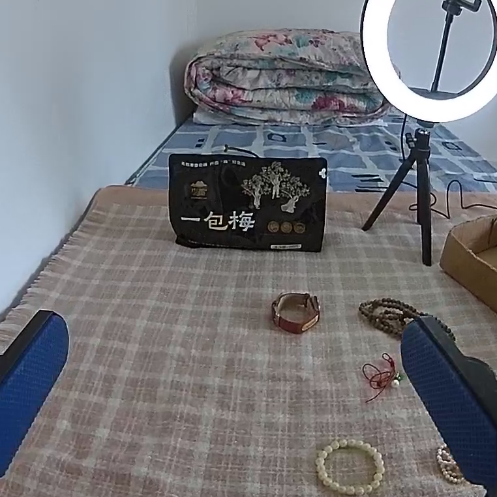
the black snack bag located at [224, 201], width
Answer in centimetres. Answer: That'd be about 14.0 centimetres.
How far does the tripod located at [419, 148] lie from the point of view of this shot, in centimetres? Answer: 56.0 centimetres or so.
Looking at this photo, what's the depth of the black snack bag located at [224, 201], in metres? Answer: Looks like 0.601 metres.
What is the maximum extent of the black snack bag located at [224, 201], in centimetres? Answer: It's about 23.5 centimetres long.
